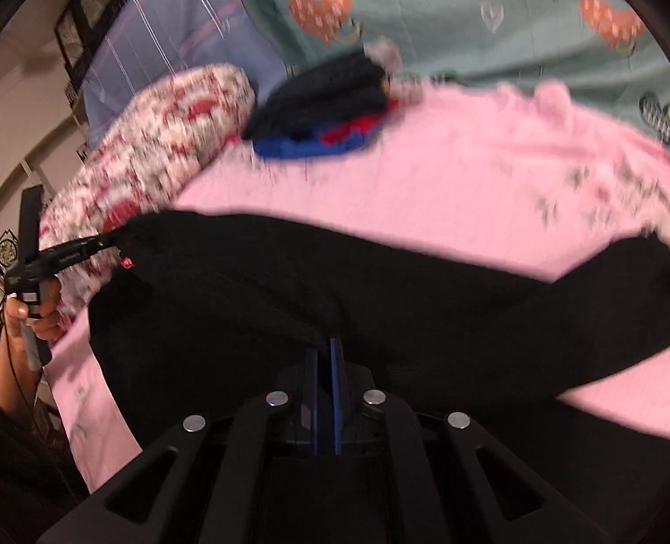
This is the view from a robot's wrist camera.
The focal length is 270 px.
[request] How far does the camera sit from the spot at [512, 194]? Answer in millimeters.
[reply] 234 millimeters
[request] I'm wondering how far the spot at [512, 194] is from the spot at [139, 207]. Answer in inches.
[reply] 22.3 inches
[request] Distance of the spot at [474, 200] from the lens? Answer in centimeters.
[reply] 24.4 centimeters
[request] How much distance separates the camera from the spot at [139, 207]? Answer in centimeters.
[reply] 39.3 centimeters
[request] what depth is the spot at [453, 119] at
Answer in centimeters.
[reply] 31.4 centimeters
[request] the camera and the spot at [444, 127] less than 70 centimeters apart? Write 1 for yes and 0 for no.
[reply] 1
